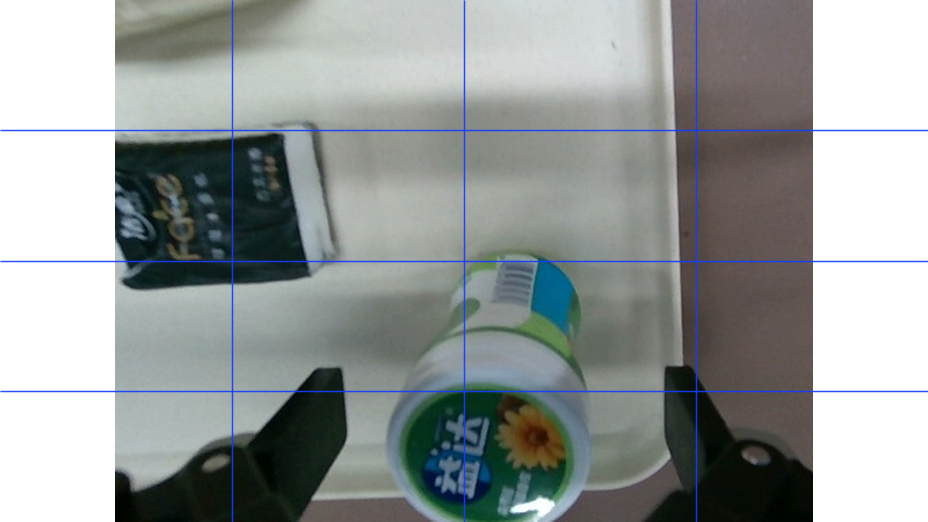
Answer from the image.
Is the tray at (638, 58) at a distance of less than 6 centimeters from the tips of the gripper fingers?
No
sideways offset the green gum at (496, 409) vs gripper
Left by 0.2 centimeters
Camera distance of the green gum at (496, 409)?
13.8 centimeters
